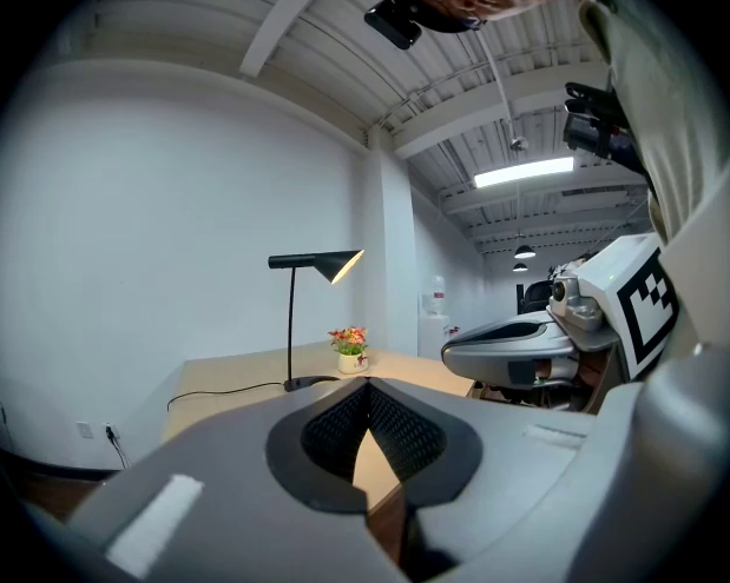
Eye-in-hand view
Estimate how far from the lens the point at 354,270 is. Estimated at 1.505 metres.
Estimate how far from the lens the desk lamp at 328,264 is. Estimated at 0.527 metres.
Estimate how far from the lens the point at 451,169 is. Estimated at 2.356 metres.
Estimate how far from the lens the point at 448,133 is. Estimated at 1.332 metres.
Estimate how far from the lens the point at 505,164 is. Estimated at 1.954 metres.
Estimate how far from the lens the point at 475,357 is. Estimated at 0.117 metres.
